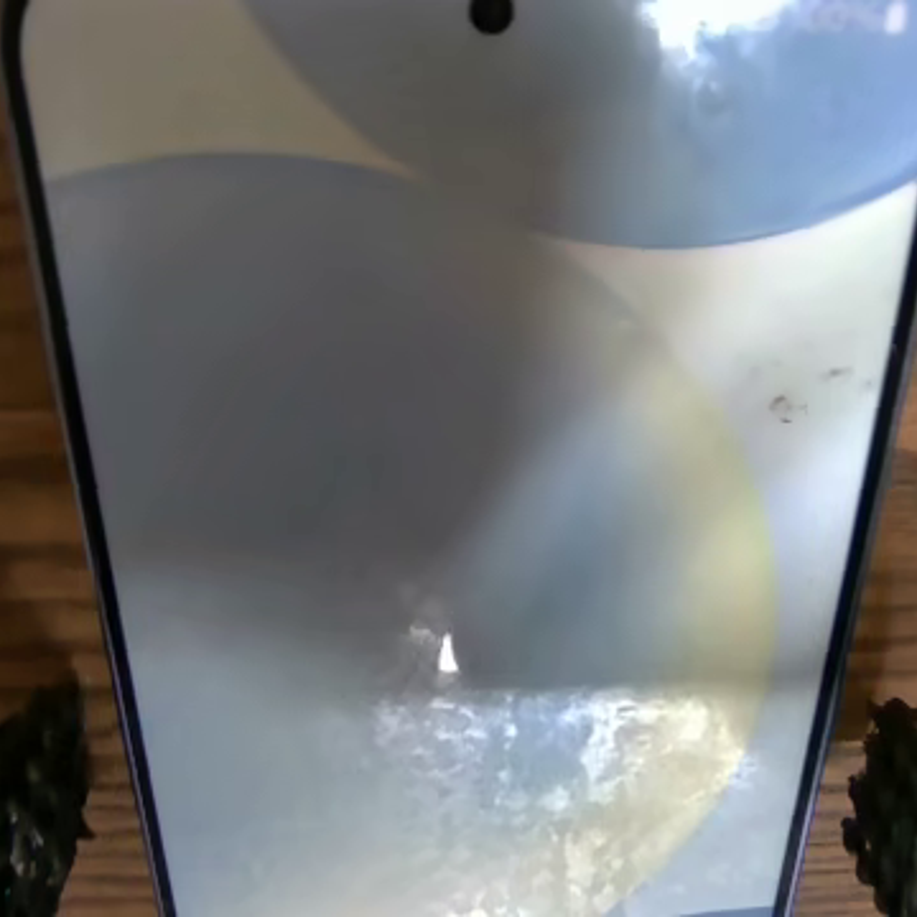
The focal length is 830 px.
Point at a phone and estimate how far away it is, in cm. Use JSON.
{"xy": [482, 250], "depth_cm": 7.0}
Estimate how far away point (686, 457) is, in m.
0.079
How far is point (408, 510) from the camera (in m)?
0.080
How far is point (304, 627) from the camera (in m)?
0.085
